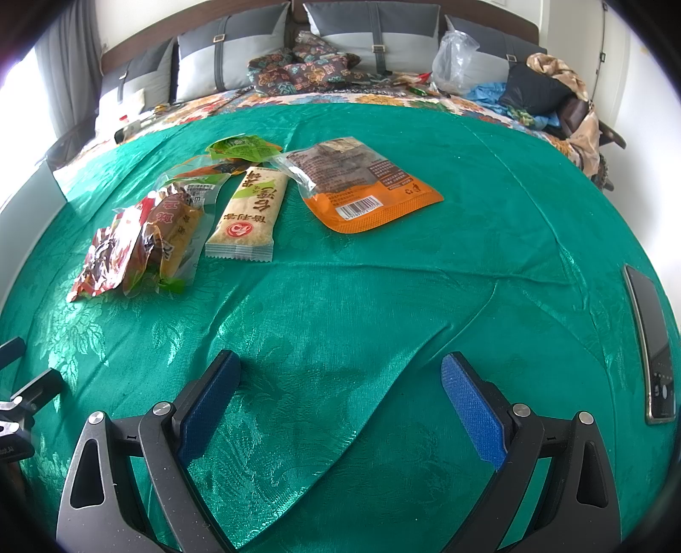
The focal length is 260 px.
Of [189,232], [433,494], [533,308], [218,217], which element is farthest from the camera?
[218,217]

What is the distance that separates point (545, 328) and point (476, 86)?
3.645ft

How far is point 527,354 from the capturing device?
0.106 m

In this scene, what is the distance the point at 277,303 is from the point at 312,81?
2.680 ft

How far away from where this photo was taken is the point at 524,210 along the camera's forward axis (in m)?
0.179

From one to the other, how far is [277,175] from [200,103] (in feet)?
3.140

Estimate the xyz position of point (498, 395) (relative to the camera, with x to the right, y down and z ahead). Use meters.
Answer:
(0.056, 0.039, 0.071)

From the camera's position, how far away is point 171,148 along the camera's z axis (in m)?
0.284

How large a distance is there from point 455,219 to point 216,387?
0.176 meters

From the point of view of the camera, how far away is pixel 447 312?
0.405 ft

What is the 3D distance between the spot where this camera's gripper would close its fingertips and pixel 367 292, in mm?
34

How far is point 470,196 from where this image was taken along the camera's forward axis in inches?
7.35

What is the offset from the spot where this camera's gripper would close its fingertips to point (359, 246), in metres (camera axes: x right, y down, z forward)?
(0.013, -0.057, 0.023)

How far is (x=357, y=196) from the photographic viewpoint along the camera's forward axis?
0.174m

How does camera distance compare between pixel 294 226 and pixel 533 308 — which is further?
pixel 294 226

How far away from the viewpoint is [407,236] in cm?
15.7

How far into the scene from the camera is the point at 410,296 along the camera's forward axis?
0.130m

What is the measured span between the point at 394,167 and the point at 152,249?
0.599 feet

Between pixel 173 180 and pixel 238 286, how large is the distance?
0.123 metres

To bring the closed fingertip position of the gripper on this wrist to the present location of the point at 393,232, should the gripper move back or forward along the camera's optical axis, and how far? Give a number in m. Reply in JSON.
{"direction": "forward", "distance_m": 0.030}

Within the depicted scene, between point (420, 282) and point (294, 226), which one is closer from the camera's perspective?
point (420, 282)

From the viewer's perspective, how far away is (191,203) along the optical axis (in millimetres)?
155

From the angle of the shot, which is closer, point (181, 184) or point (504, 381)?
point (504, 381)

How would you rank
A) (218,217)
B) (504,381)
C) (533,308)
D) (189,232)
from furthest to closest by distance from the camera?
(218,217) > (189,232) > (533,308) > (504,381)

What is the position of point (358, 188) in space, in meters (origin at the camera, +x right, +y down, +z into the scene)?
(0.016, -0.067, 0.178)

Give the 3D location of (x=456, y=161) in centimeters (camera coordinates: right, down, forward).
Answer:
(12.2, -12.2, 22.4)

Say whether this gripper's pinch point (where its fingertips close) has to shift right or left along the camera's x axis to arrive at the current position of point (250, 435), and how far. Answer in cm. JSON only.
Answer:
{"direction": "left", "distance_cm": 3.6}
